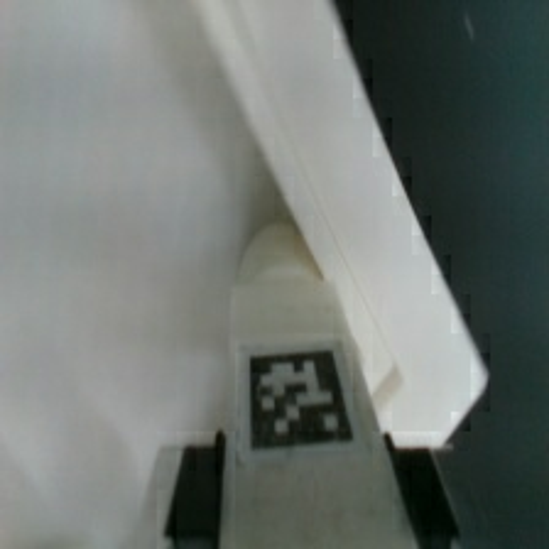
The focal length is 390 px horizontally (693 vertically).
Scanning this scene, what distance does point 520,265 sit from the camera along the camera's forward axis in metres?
0.15

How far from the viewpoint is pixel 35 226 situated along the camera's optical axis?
140mm

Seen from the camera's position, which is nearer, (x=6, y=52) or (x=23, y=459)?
(x=6, y=52)

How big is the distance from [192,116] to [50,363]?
7.8 cm

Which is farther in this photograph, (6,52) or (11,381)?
(11,381)

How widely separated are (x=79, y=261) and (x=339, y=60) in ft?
0.33

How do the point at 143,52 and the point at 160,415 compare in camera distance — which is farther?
the point at 160,415

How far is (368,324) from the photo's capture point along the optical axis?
0.12 meters

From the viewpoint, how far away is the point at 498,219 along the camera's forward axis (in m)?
0.14

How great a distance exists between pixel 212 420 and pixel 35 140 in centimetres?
8.5

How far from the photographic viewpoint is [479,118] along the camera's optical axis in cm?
13.7

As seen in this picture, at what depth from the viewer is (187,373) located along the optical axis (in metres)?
0.15

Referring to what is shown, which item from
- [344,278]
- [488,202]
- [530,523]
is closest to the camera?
[344,278]

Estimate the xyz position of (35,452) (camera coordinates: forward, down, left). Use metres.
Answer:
(0.157, 0.041, 0.098)

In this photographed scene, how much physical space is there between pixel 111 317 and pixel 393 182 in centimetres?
10.5

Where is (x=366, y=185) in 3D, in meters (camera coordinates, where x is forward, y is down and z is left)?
(0.111, -0.014, -0.025)

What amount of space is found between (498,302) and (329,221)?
81 millimetres

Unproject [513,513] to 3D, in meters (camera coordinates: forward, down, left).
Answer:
(0.170, 0.060, -0.103)

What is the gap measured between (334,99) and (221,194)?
0.161ft

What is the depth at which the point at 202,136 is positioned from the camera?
13.4 centimetres

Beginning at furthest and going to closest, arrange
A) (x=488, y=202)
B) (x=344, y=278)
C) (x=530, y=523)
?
(x=530, y=523) > (x=488, y=202) > (x=344, y=278)

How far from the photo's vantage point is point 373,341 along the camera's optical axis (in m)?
0.12

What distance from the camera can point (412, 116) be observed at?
0.14 metres
